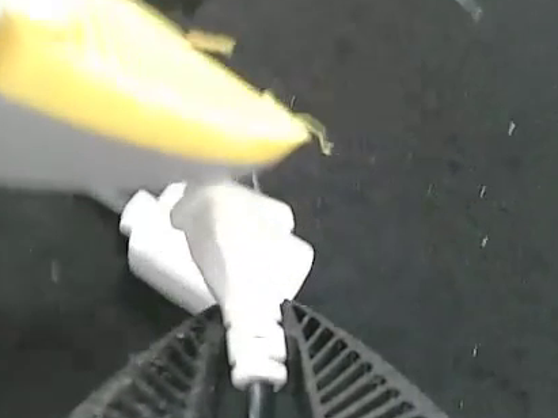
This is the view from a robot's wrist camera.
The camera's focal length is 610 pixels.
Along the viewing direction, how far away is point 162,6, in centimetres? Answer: 13.4
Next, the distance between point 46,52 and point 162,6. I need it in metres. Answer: 0.074
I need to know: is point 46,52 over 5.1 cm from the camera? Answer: Yes
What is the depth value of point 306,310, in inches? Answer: 4.5
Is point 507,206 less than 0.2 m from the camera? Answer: No
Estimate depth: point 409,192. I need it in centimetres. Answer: 23.4
